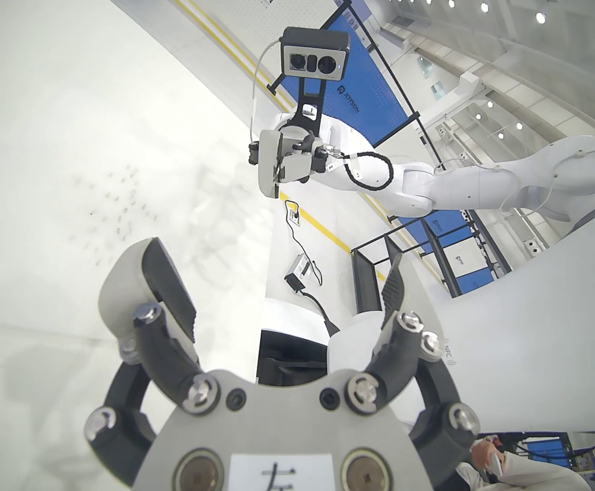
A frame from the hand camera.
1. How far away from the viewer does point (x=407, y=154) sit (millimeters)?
~3023 millimeters
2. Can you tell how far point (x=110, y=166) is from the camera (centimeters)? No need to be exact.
~27 centimeters
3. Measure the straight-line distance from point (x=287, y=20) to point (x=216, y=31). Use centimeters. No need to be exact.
~76 centimeters
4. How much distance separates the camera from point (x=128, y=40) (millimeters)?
~372 millimeters
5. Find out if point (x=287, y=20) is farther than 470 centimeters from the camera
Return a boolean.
false
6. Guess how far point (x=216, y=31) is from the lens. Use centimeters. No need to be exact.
~221 centimeters
